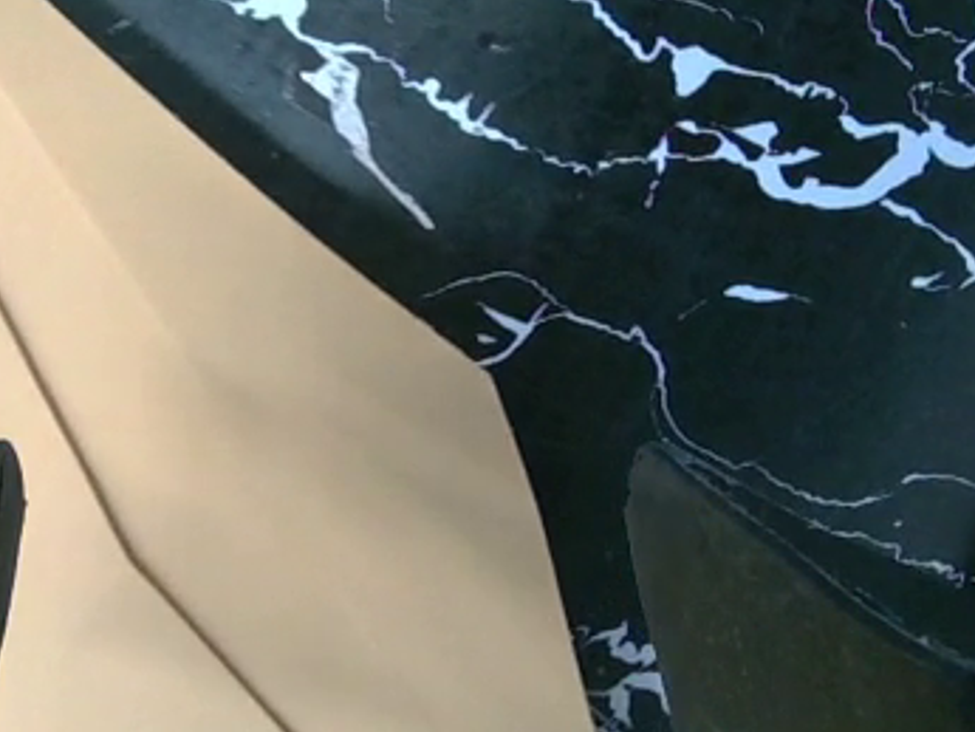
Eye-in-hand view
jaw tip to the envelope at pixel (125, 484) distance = 0.065 metres.
